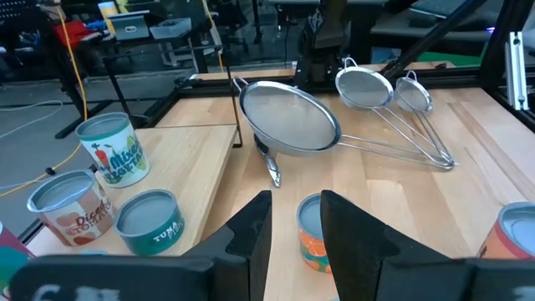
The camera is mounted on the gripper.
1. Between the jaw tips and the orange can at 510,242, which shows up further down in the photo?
In the photo, the orange can at 510,242 appears further down.
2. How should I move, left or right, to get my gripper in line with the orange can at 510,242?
Right, I think.
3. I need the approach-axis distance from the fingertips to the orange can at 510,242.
Roughly 3.1 inches.
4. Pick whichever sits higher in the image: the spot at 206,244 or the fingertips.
In the image, the fingertips appear higher than the spot at 206,244.
